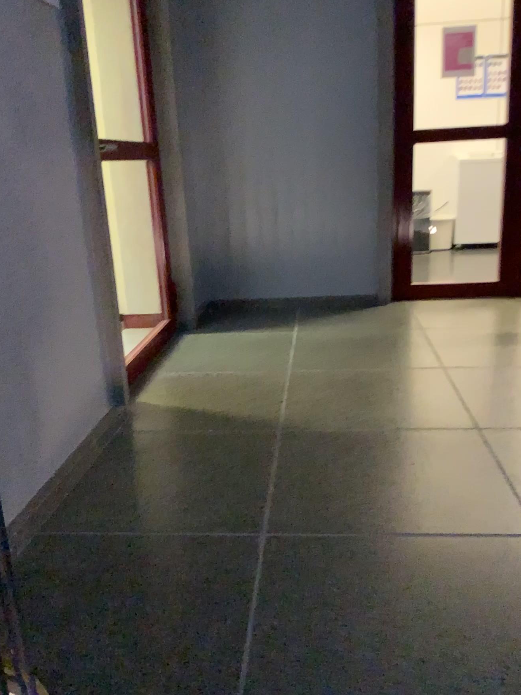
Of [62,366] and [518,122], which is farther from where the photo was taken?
[518,122]

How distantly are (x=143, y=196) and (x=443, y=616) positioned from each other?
9.70 ft

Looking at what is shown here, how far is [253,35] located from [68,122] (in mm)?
2143

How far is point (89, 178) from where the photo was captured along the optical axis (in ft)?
7.42

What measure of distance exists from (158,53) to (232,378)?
1.99 meters

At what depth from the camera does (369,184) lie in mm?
4005

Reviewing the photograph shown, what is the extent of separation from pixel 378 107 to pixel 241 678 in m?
3.43

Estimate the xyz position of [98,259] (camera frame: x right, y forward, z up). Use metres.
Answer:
(-0.62, 2.40, 0.34)

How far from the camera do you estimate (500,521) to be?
1732 mm

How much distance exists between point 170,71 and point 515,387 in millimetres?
2784

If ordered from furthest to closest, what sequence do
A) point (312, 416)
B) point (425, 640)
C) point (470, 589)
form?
point (312, 416), point (470, 589), point (425, 640)

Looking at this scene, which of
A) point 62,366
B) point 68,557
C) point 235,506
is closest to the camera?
point 68,557

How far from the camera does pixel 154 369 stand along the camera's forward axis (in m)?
3.15

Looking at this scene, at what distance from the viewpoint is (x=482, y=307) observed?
3981 millimetres

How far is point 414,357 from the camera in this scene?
3.13 meters

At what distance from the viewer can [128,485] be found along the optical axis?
2.03 metres

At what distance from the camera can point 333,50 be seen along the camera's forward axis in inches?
150

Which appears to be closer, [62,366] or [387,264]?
[62,366]

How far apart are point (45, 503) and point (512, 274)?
11.1ft

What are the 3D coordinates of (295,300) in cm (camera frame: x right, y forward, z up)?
(24, 430, 32)

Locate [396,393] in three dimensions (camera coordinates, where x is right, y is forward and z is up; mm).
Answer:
(579, 2691, -194)

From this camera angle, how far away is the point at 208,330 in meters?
3.84

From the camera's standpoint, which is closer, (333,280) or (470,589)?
(470,589)
